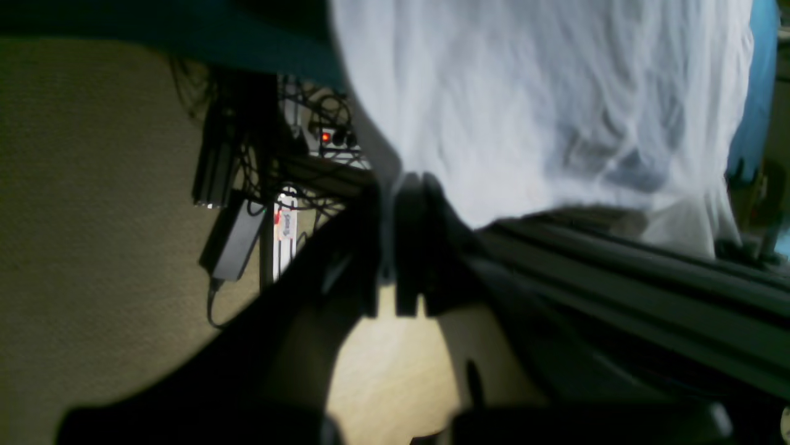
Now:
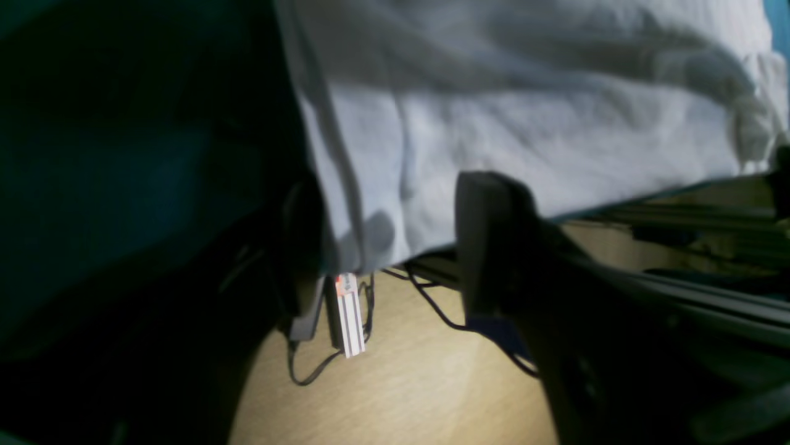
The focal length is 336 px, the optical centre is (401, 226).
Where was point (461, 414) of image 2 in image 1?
[381, 382]
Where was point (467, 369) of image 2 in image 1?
[394, 339]
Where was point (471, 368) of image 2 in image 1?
[399, 338]
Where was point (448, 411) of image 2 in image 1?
[368, 377]
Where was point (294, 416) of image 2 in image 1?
hidden
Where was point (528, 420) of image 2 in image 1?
[443, 396]
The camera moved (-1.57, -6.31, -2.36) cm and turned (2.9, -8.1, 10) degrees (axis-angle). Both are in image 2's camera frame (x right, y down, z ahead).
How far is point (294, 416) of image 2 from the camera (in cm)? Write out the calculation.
In image 1: hidden, so can't triangulate
Estimated depth ≈ 91.5 cm
